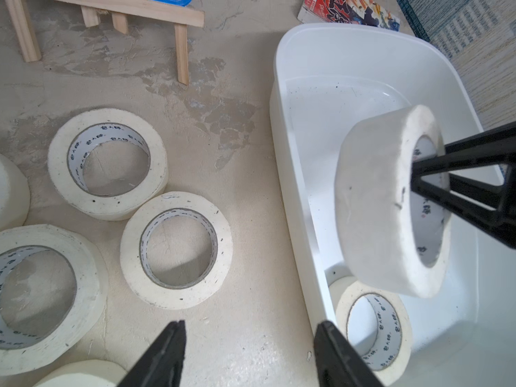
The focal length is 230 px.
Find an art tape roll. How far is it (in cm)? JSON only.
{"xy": [96, 127], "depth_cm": 25.3}
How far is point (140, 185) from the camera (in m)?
0.25
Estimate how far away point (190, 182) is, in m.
0.30
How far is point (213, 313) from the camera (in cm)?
26.9
